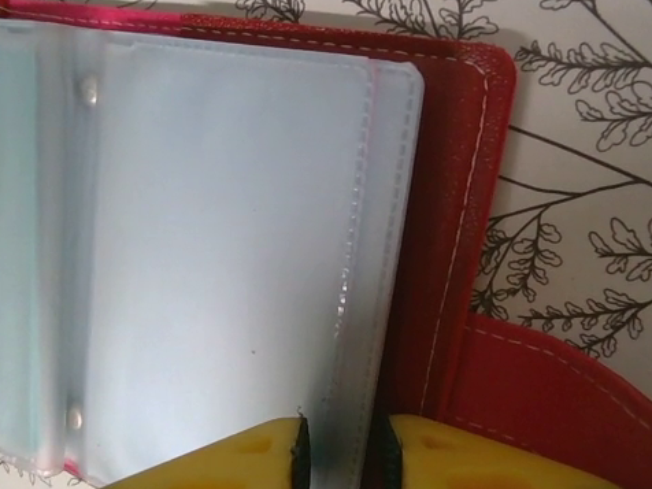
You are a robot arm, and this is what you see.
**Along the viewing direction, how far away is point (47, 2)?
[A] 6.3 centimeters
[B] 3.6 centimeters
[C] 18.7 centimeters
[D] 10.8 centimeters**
D

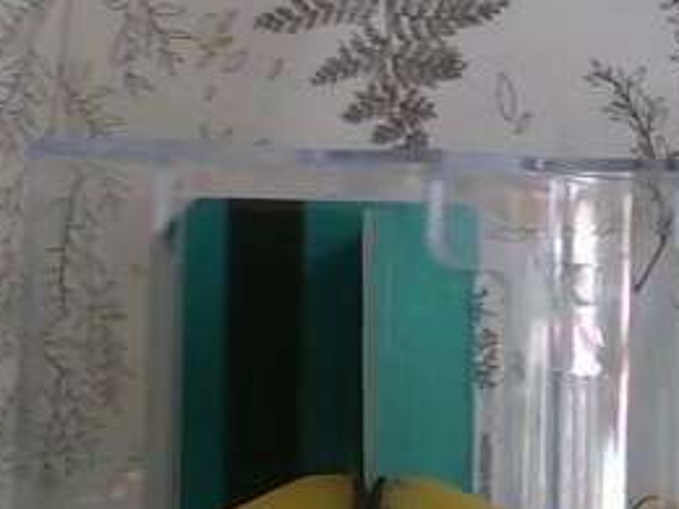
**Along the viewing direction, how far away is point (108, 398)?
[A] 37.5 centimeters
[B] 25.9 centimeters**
B

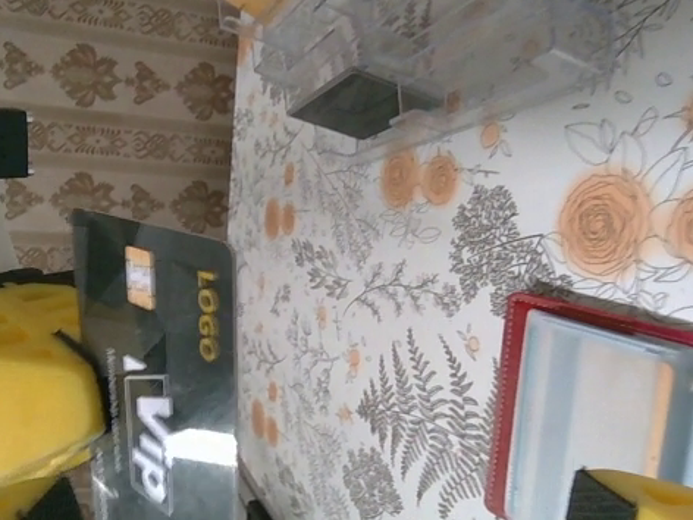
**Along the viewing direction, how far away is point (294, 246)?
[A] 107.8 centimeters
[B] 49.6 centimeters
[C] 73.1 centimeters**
B

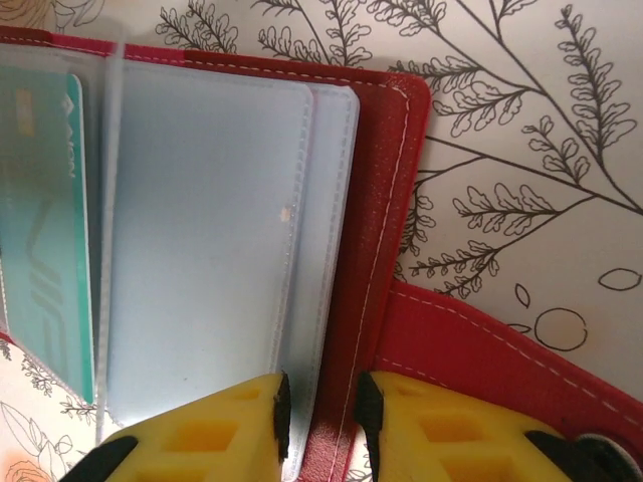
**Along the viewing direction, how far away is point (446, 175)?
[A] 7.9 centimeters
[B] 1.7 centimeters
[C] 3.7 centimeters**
A

